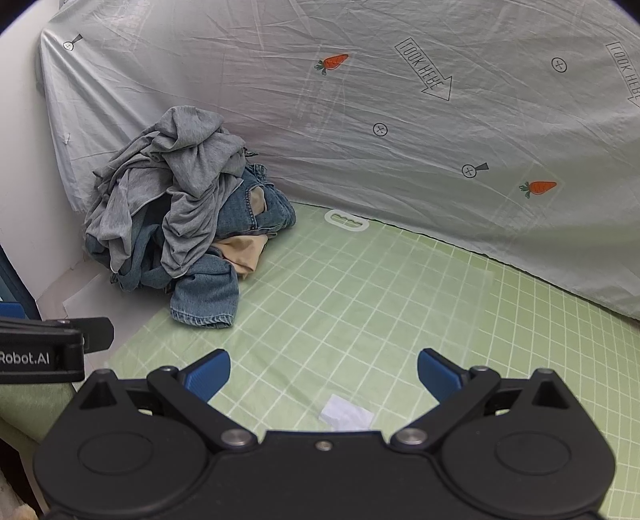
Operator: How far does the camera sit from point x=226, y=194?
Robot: About 466 mm
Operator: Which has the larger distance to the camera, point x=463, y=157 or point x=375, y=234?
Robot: Point x=375, y=234
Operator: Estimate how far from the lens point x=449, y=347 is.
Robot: About 398 mm
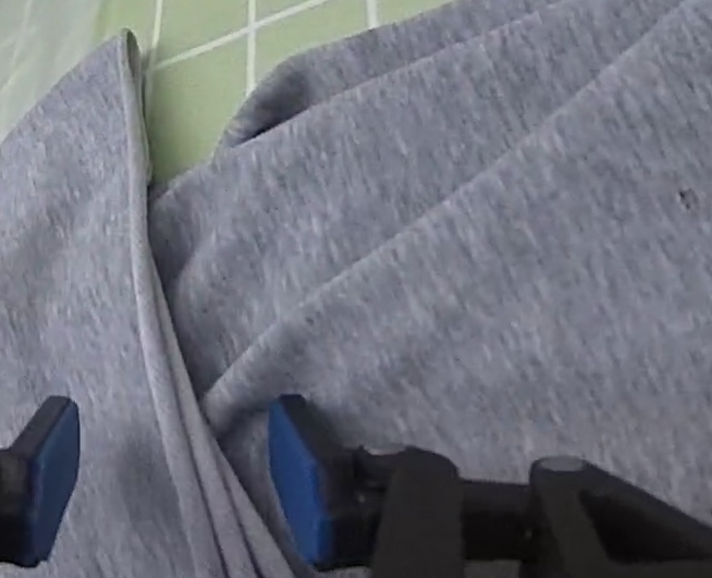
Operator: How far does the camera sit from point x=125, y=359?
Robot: About 157 mm
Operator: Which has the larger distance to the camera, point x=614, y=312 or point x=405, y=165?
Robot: Point x=405, y=165
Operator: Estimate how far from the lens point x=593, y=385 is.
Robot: About 131 mm
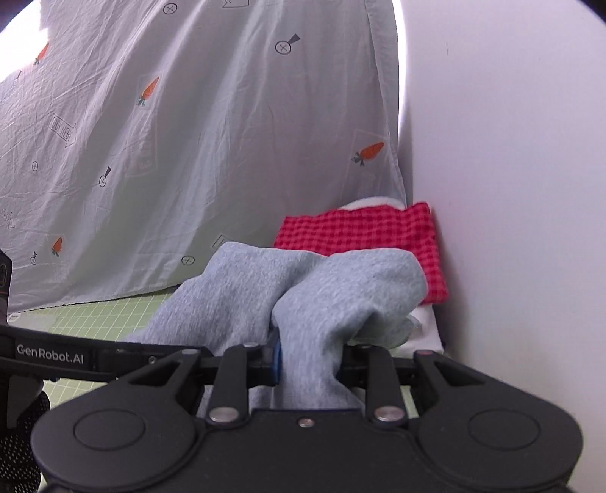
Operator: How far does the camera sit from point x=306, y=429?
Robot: About 51 mm
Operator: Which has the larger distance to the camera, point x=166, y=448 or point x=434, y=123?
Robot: Point x=434, y=123
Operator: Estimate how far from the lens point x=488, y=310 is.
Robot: About 299 mm
